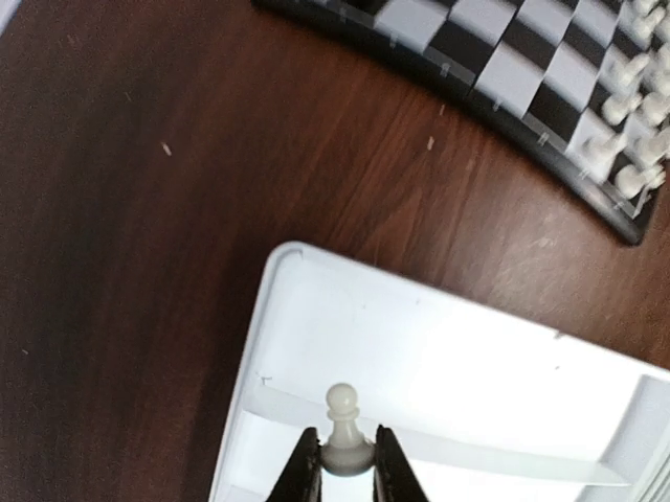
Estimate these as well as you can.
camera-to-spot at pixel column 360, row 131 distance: 7 inches
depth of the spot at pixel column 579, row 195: 7 inches
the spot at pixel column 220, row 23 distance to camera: 7 inches
